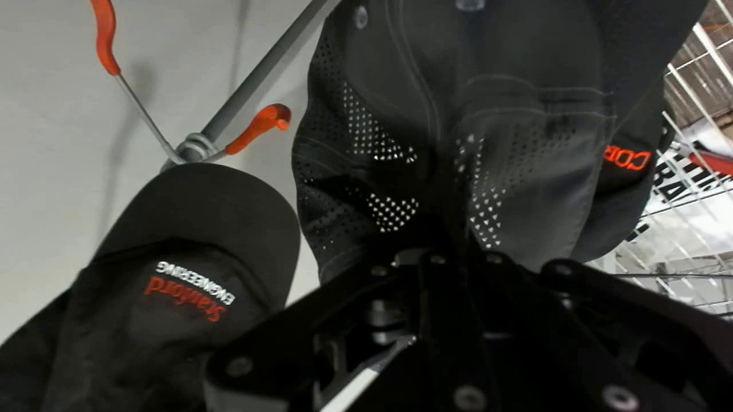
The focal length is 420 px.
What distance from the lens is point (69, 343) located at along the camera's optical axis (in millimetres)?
283

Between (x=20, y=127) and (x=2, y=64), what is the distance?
13.9 centimetres

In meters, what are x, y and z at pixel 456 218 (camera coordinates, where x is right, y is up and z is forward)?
(0.031, -0.004, 0.150)

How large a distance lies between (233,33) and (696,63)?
96.4cm

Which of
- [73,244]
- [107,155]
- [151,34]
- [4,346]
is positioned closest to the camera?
[4,346]

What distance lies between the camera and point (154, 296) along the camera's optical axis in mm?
304

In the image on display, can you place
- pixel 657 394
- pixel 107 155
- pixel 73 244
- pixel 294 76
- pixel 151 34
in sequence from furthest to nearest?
pixel 294 76
pixel 151 34
pixel 107 155
pixel 73 244
pixel 657 394

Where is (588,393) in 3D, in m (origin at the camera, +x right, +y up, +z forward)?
(0.037, -0.031, 0.071)

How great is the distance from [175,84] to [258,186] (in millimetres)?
683

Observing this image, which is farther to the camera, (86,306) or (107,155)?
(107,155)

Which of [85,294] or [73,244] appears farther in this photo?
[73,244]

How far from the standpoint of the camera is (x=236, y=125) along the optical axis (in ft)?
3.093

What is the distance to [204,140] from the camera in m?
0.708

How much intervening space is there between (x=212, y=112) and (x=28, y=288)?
0.470m

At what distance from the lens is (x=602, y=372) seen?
74 mm

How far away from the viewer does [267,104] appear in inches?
39.52

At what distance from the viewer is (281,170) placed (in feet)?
3.095

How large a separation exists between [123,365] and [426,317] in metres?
0.283

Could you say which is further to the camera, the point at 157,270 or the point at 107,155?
the point at 107,155

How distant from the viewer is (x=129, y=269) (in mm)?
304

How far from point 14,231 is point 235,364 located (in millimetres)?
806

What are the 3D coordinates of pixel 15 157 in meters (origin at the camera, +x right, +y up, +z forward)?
(-0.609, 0.086, 0.725)

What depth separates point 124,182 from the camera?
0.790 meters
